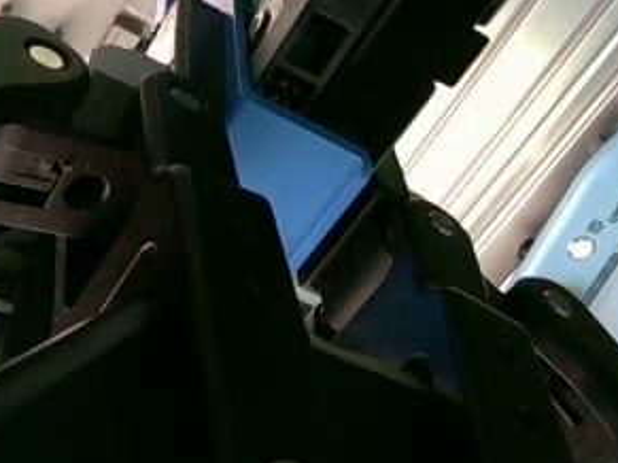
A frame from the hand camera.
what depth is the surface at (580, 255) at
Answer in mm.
The surface at (580, 255) sits 570 mm from the camera.
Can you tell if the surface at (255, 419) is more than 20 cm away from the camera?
No.
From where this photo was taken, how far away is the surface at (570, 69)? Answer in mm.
The camera sees the surface at (570, 69) at a depth of 529 mm.
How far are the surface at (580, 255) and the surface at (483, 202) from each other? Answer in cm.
The straight-line distance between the surface at (580, 255) and the surface at (483, 202) is 6.9 cm.
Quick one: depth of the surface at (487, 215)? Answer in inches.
The z-distance from the camera to the surface at (487, 215) is 23.3 in.
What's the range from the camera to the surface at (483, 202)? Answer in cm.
Looking through the camera, the surface at (483, 202) is about 58.6 cm away.
